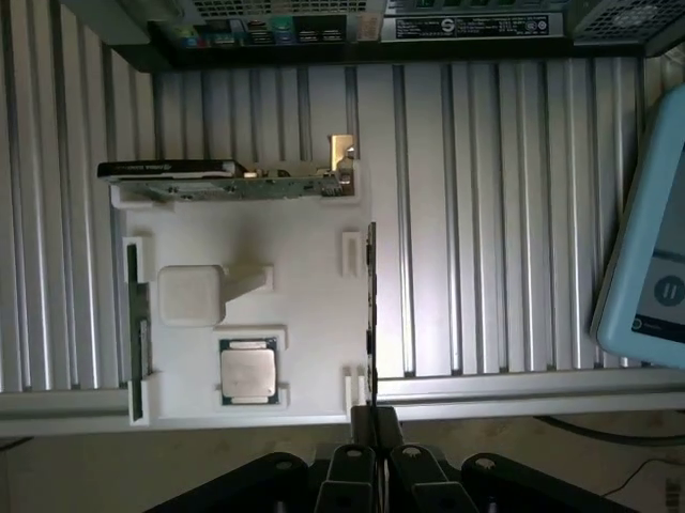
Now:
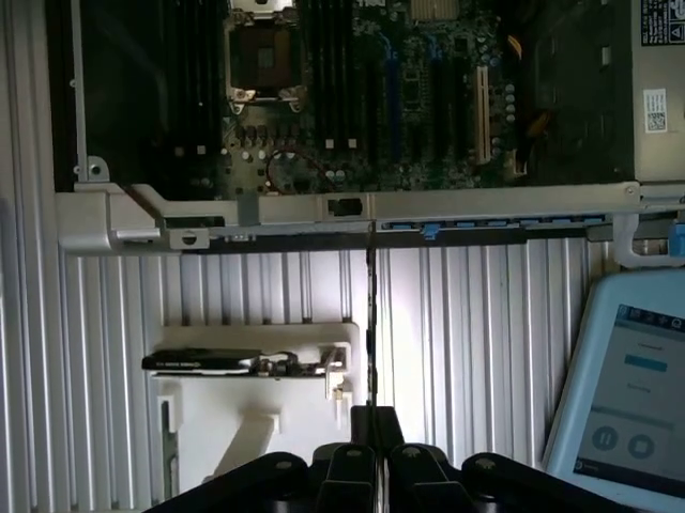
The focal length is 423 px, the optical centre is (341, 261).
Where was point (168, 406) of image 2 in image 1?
[136, 250]
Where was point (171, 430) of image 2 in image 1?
[140, 280]
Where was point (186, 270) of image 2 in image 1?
[160, 94]
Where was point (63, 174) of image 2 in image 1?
out of view
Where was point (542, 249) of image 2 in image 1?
[588, 71]
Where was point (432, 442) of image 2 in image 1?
[457, 306]
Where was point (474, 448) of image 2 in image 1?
[507, 313]
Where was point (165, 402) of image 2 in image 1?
[132, 245]
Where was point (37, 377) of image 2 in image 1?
out of view
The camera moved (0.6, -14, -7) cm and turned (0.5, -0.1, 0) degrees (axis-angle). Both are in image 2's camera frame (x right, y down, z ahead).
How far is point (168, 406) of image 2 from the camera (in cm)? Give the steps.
Same point in image 1: (136, 250)
Lens distortion: small
Without the rotation = (136, 250) rotated by (-0.5, 0.1, 0) degrees = (137, 254)
Shift in y = 254 - 406 = -152 px
Pixels from centre = 254 - 261 = -7 px
Depth = (focal length * move down - pixels from centre * move ahead) / shift = (423 * (-14) - (-7) * (-7)) / (-152) = (-5922 - 49) / (-152) = -5971 / (-152) = 39.3 cm
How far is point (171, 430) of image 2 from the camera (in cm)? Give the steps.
Same point in image 1: (140, 280)
Lens distortion: small
Without the rotation = (140, 280) rotated by (-0.5, 0.1, 0) degrees = (141, 284)
Shift in y = 284 - 430 = -146 px
Pixels from centre = 284 - 261 = 23 px
Depth = (focal length * move down - pixels from centre * move ahead) / shift = (423 * (-14) - 23 * (-7)) / (-146) = (-5922 - (-161)) / (-146) = -5761 / (-146) = 39.5 cm
